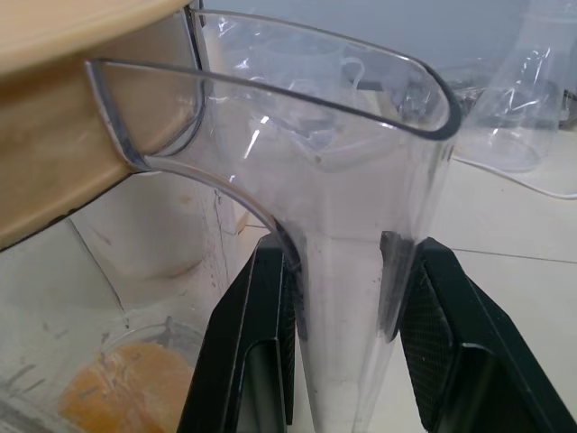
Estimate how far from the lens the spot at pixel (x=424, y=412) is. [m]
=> Depth: 0.071 m.
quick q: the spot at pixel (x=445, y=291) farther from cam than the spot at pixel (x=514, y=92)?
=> No.
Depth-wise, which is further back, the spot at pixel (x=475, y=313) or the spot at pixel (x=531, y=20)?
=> Farther: the spot at pixel (x=531, y=20)
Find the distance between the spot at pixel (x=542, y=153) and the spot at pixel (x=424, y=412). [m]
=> Approximately 0.440 m.
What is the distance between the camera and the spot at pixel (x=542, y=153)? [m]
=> Roughly 0.402 m from the viewpoint.
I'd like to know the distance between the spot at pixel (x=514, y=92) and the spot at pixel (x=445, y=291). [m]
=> The distance is about 0.417 m.
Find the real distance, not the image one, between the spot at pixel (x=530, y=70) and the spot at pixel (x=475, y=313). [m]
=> ~0.408 m
